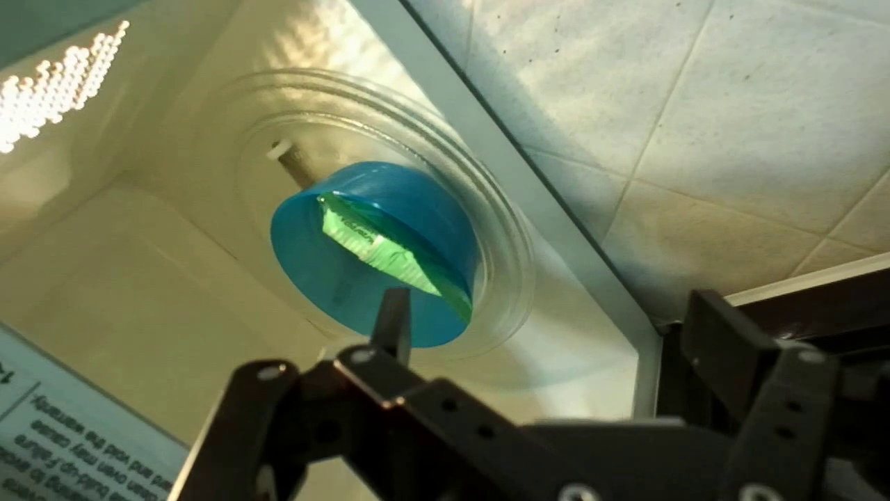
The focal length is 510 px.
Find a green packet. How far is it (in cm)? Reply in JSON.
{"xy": [372, 235], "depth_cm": 24.2}
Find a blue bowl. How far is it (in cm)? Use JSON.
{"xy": [400, 195], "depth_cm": 25.2}
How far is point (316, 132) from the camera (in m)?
0.299
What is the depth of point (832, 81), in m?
0.228
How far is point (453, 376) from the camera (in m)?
0.420
